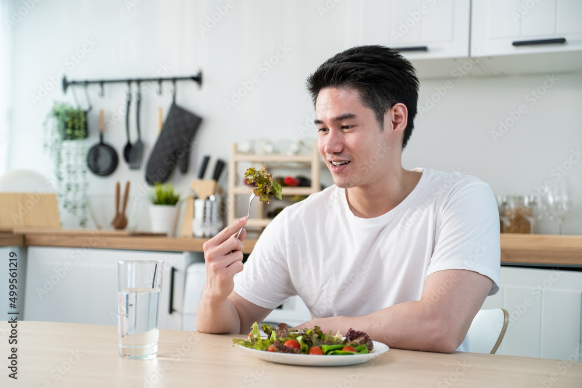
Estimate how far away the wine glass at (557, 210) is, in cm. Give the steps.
Edge pixels: (550, 184), (561, 234)
Actual size parallel to the image plane ≈ 23.8 cm
Size in pixels = √((561 - 550)² + (234 - 184)²) = 51 px
Focal length ≈ 510 px
Distance from the camera = focal length · actual size / size in pixels = 510 · 23.8 / 51 = 238.0 cm
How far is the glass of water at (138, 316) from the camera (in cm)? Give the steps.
Edge pixels: (140, 260), (140, 358)
Actual size parallel to the image plane ≈ 14.9 cm
Size in pixels = 358 - 260 = 98 px
Distance from the camera = focal length · actual size / size in pixels = 510 · 14.9 / 98 = 77.5 cm
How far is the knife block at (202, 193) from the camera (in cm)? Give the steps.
Edge pixels: (203, 179), (191, 236)
Actual size parallel to the image plane ≈ 33.5 cm
Size in pixels = √((203 - 191)² + (236 - 179)²) = 58 px
Distance from the camera = focal length · actual size / size in pixels = 510 · 33.5 / 58 = 294.6 cm
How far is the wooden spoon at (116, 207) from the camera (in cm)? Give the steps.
Edge pixels: (119, 182), (114, 226)
Actual size parallel to the image plane ≈ 26.5 cm
Size in pixels = √((119 - 114)² + (226 - 182)²) = 44 px
Distance from the camera = focal length · actual size / size in pixels = 510 · 26.5 / 44 = 307.2 cm
